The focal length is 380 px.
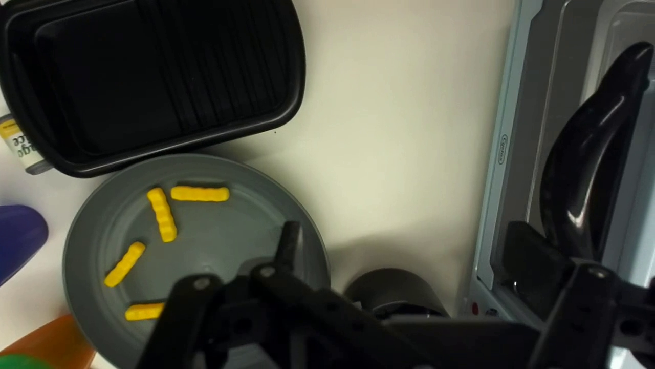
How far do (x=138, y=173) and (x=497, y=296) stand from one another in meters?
0.342

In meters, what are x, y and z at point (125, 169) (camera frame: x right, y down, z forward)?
(-0.182, -0.014, 0.334)

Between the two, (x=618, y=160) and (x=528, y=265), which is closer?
(x=528, y=265)

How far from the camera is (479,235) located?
1.205 feet

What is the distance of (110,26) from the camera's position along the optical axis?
0.339 metres

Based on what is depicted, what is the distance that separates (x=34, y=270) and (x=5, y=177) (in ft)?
0.327

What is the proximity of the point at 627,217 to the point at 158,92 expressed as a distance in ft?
1.202

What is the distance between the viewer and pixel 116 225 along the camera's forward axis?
373 millimetres

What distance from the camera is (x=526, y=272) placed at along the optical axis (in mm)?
140

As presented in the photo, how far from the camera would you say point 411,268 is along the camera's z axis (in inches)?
16.06

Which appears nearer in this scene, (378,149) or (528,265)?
(528,265)

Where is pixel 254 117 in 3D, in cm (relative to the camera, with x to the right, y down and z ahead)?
(-6.8, -6.2, 33.9)

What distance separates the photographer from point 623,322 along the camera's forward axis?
0.370ft

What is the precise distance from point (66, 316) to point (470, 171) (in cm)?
45.1

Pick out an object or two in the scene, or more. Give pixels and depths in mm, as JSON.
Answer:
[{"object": "handle", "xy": [573, 154], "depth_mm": 195}, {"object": "black tray", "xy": [113, 86], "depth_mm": 351}, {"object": "grey plate", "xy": [245, 205], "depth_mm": 377}]

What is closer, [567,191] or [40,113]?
[567,191]

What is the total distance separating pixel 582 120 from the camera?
0.633ft

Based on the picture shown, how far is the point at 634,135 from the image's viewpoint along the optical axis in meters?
0.188
